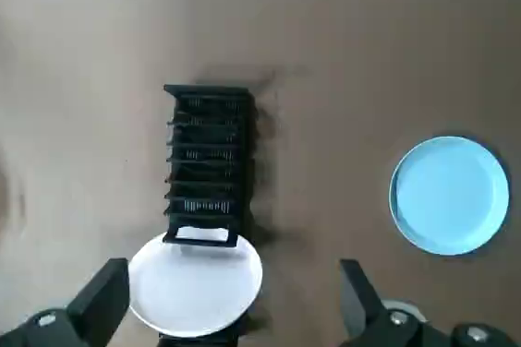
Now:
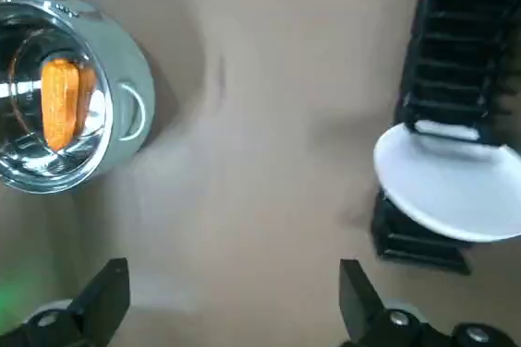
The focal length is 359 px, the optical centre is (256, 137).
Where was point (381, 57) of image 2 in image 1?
[155, 175]
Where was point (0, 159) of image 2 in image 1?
out of view
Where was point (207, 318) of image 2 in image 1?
out of view
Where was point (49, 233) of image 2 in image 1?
out of view
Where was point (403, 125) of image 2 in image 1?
[164, 235]
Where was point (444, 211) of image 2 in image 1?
[175, 313]
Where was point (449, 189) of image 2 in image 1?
[196, 290]
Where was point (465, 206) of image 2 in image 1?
[199, 305]
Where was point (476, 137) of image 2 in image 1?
[226, 236]
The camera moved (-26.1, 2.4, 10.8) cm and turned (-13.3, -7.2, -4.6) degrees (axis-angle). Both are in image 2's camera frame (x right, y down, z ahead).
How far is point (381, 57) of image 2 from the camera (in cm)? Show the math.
Same point in image 1: (155, 175)
Lens distortion: small
Without the rotation = (155, 175) rotated by (13.3, 7.2, 4.6) degrees = (203, 85)
Disparity in x = 203 - 381 = -178 px
Pixels from centre = 203 - 256 = -53 px
Depth = (focal length * move right - pixels from centre * move ahead) / disparity = (359 * (-26.1) - (-53) * 10.8) / (-178) = (-9369.9 - (-572.4)) / (-178) = -8797.5 / (-178) = 49.4 cm
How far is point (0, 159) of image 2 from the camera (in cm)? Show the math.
Same point in image 1: out of view, so can't triangulate
Depth by eye ~ 48.6 cm
